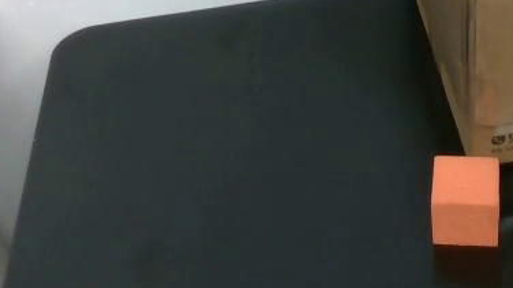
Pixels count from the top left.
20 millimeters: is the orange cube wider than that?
Yes.
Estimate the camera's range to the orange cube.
About 450 millimeters.
